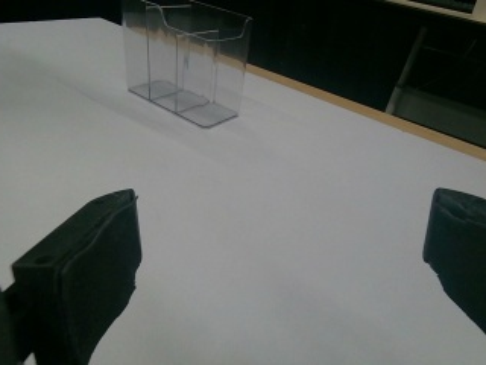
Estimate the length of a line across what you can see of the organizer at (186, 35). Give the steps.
True size ≈ 12.9 cm
Edges: (127, 54), (243, 70)
Size in the image = sqrt((243 - 127)^2 + (70 - 54)^2) = 117 px
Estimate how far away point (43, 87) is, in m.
0.356
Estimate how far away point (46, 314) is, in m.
0.058
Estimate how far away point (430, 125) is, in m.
1.641
